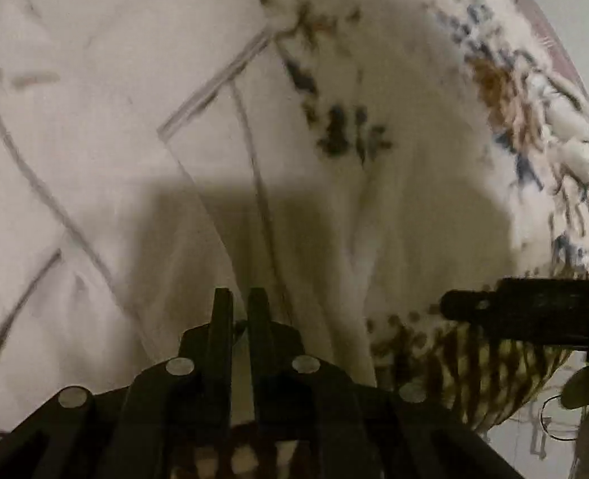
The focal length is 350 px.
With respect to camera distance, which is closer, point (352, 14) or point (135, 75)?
point (135, 75)

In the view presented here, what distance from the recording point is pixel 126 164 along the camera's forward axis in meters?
0.197

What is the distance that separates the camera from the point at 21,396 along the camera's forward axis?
0.136 metres

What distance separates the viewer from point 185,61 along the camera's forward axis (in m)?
0.235

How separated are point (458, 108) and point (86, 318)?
0.351 metres

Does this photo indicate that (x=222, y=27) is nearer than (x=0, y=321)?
No

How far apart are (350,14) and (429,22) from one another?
116mm

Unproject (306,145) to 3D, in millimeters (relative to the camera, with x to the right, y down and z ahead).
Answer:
(9, -64, 232)

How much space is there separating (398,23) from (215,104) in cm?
23.5

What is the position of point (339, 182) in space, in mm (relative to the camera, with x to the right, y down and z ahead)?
(30, -37, 223)

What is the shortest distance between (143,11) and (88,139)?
14.0cm

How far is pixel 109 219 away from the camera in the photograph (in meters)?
0.182

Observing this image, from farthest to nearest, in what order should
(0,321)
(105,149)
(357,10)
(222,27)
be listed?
(357,10) > (222,27) > (105,149) > (0,321)

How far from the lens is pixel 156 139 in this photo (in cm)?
20.9

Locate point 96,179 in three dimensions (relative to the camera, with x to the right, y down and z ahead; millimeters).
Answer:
(-124, -36, 189)

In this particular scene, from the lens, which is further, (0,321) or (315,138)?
(315,138)

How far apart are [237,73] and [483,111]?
0.835ft

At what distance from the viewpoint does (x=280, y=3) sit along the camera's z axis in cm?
27.8

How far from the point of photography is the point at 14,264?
0.158 m

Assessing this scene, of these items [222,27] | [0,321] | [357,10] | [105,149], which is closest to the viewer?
[0,321]

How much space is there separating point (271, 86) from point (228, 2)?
0.368ft

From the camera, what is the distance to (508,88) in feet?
1.120

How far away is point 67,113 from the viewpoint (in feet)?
0.646
